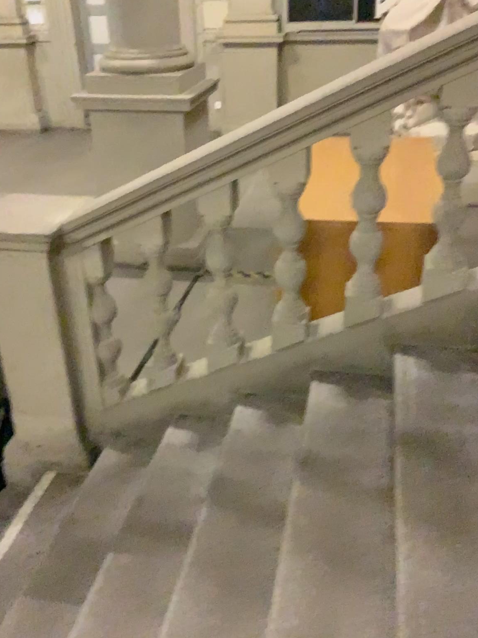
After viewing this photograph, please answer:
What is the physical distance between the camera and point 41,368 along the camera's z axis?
9.22ft

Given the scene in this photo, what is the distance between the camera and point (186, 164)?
2283 millimetres

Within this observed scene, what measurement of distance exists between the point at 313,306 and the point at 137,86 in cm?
283

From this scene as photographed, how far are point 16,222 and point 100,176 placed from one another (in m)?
2.42

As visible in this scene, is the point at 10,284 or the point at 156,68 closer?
the point at 10,284

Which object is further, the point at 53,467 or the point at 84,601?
the point at 53,467

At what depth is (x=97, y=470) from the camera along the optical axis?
2.74 metres

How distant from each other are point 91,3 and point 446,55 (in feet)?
11.2

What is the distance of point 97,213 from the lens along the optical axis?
7.94ft

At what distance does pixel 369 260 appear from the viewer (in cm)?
238

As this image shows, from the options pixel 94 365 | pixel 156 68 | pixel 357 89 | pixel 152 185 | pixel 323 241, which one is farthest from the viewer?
pixel 156 68

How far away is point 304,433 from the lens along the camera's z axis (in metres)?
2.41

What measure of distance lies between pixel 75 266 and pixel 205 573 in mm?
1279

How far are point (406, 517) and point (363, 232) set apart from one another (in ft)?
3.36

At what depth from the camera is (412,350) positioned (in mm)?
2403

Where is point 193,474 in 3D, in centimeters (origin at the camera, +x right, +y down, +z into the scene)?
(-17, 57, 248)

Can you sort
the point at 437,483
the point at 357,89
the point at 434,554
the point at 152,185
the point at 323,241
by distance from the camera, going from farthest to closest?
1. the point at 323,241
2. the point at 152,185
3. the point at 357,89
4. the point at 437,483
5. the point at 434,554

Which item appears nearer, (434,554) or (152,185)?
(434,554)

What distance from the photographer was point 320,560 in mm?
1748

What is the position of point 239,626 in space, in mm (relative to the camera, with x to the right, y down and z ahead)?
(2, 801, 1760)

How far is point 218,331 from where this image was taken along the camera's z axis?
8.87ft

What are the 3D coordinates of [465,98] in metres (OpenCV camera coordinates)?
(0.70, -0.68, 2.02)

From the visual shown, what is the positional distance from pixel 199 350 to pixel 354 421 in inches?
29.3
